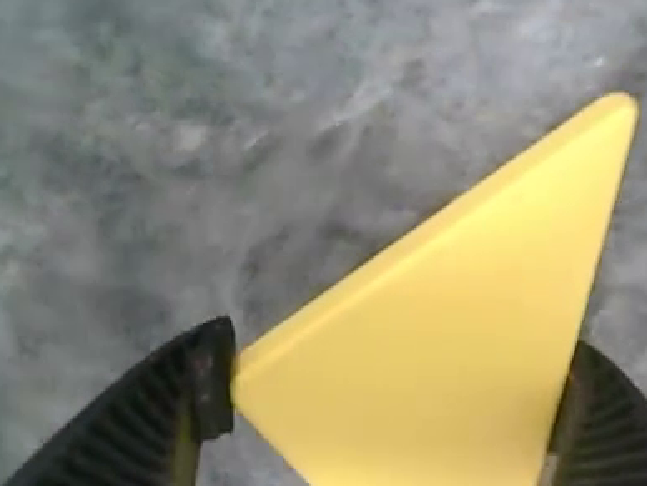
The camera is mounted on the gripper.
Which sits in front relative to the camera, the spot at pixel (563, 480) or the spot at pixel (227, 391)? the spot at pixel (563, 480)
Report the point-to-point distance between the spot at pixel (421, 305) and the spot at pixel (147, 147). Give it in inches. 2.0 inches
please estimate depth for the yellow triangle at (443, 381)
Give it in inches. 4.9 inches
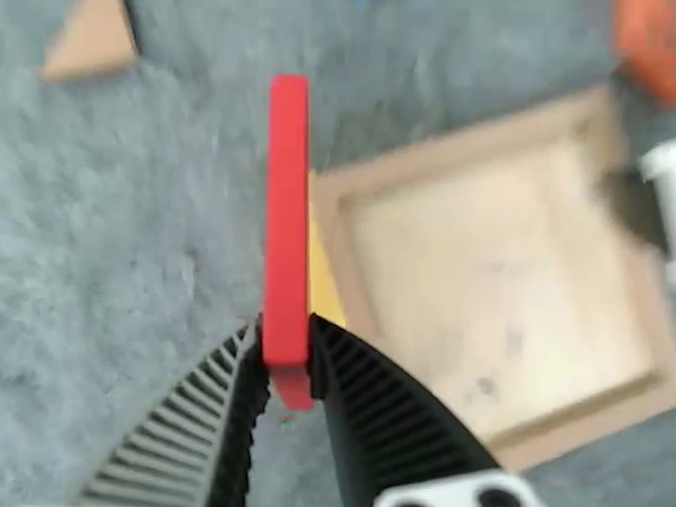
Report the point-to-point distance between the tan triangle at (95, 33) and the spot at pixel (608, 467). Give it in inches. 9.3 inches
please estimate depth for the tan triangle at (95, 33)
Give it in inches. 7.3 inches
